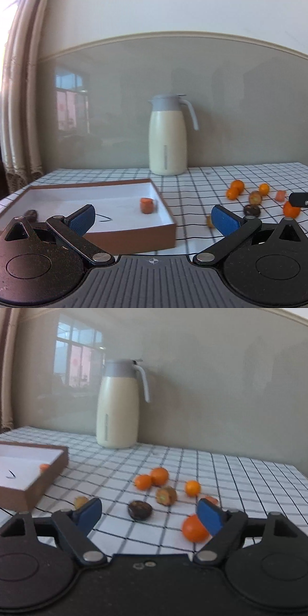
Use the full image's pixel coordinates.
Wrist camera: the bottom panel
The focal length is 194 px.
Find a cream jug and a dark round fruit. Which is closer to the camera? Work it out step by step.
Cream jug: pixel (118, 408), depth: about 54.7 cm
Dark round fruit: pixel (139, 509), depth: about 28.7 cm
Depths: 28.7 < 54.7
Answer: dark round fruit
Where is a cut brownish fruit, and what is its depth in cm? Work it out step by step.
Position in the image: (166, 495)
Edge pixels: (156, 500), (176, 493)
Size in the image = sqrt((176 - 156)^2 + (500 - 493)^2) = 21 px
True size: about 3.8 cm
Distance from the camera = focal length * true size / size in the image = 194 * 3.8 / 21 = 35.1 cm
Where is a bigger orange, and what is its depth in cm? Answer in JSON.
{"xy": [194, 529], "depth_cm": 24.3}
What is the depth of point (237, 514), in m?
0.088
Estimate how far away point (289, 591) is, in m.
0.033
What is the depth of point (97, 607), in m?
0.036
